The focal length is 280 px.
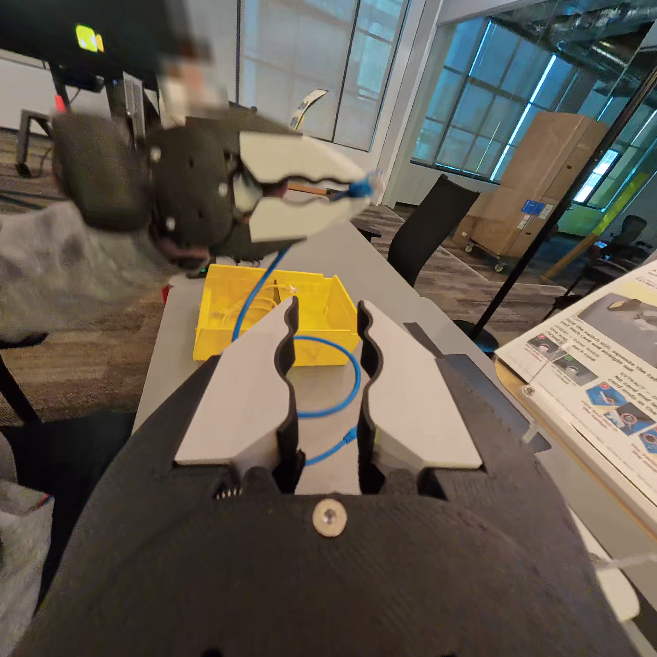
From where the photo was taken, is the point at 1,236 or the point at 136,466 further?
the point at 1,236

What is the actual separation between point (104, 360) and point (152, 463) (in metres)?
1.572

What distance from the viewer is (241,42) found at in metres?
3.634

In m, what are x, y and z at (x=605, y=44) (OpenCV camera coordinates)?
(3.745, -3.838, 3.727)

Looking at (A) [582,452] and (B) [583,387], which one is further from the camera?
(B) [583,387]

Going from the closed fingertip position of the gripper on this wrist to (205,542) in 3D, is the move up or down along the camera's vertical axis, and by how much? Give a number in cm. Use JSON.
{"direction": "down", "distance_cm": 5.1}

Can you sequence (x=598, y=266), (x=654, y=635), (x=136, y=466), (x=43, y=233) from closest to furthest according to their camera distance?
1. (x=136, y=466)
2. (x=43, y=233)
3. (x=654, y=635)
4. (x=598, y=266)

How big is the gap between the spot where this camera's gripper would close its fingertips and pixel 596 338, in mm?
397

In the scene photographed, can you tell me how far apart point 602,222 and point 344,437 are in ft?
18.828

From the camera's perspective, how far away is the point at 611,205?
4105 mm

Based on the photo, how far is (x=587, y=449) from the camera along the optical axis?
289 millimetres

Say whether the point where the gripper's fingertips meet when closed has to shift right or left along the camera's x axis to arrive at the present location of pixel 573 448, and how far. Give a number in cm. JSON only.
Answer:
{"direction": "right", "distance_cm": 26.9}

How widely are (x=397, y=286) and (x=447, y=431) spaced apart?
3.021 ft

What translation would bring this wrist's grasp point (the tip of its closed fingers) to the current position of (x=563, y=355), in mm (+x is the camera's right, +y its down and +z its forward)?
(307, 50, 208)

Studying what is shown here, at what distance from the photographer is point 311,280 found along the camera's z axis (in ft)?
2.118

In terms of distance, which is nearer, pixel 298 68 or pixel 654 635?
pixel 654 635

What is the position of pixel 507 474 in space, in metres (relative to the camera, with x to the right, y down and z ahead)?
(0.039, 0.032, 0.061)

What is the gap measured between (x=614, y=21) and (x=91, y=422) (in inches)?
238.52

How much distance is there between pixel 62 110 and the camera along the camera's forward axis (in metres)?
0.098

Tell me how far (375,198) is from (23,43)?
4033mm

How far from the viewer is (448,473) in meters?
0.061

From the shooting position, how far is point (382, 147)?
4897mm

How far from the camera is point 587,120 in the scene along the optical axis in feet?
8.819

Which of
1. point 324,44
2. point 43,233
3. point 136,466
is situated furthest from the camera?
point 324,44

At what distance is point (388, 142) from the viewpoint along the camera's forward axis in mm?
4766

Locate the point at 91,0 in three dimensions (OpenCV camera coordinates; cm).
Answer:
(-190.8, -263.5, 221.7)

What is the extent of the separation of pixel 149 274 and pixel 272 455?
0.241 meters
